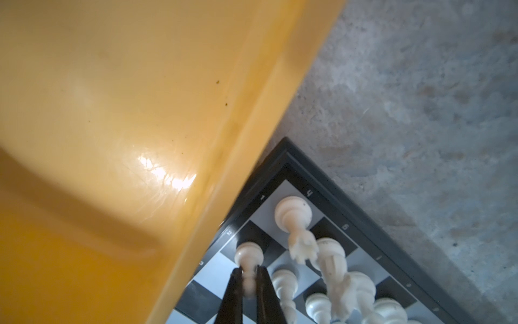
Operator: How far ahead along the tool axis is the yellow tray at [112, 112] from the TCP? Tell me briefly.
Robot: About 4.2 centimetres.
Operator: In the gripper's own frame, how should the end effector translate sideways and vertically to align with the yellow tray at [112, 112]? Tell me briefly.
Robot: It's 7.4 centimetres left and 7.1 centimetres up.
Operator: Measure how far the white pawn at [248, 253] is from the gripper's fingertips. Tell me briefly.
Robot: About 1.2 centimetres.
